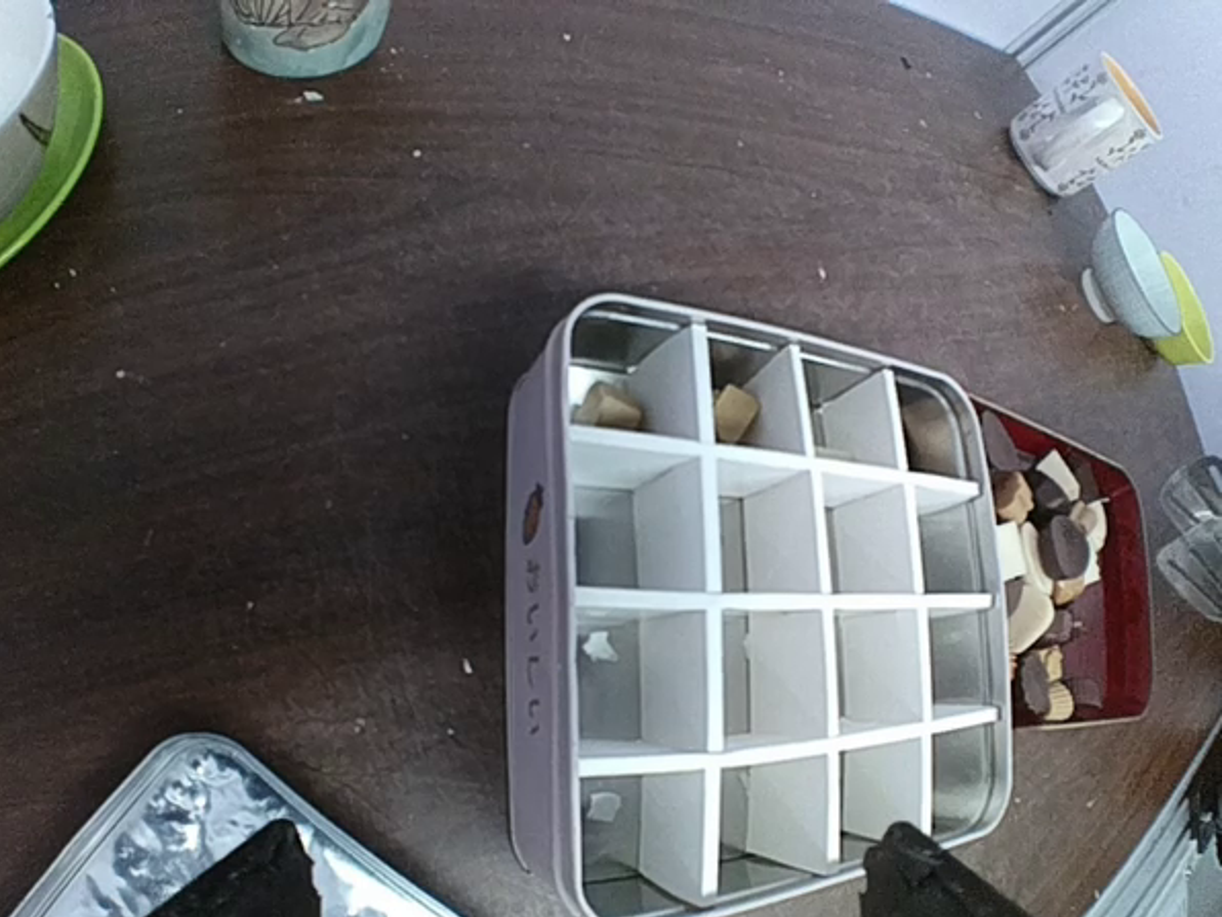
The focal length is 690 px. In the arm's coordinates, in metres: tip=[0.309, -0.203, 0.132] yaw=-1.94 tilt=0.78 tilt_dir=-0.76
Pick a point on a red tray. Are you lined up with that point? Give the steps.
Red tray: at (1114, 647)
Spot straight below the gripper: (450, 782)
Offset right in the picture ~ 0.416 m
Offset up in the picture ~ 0.043 m
Picture right, in the arm's axes = (cos(yaw), sin(yaw)) = (cos(-1.94), sin(-1.94)) = (-0.361, -0.933)
Picture up, in the arm's axes = (-sin(yaw), cos(yaw)) = (0.933, -0.361)
Move = offset right * picture right + offset up * picture up = 0.416 * (-0.361, -0.933) + 0.043 * (0.933, -0.361) = (-0.110, -0.404) m
Target = tip + move = (0.309, -0.203) + (-0.110, -0.404) = (0.199, -0.607) m
Distance to move = sqrt((-0.110)**2 + (-0.404)**2) = 0.419 m
Lined up (within 0.02 m)? 0.419 >= 0.02, so no
